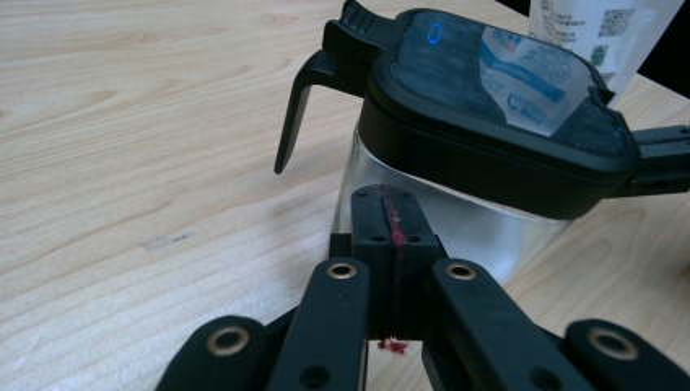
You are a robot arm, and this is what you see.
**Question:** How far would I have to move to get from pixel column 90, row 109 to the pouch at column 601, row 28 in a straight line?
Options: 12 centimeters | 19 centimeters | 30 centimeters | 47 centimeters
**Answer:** 30 centimeters

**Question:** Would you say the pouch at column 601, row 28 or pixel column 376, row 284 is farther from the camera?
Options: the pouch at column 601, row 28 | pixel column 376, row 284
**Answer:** the pouch at column 601, row 28

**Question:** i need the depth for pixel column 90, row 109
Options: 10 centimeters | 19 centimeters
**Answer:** 19 centimeters

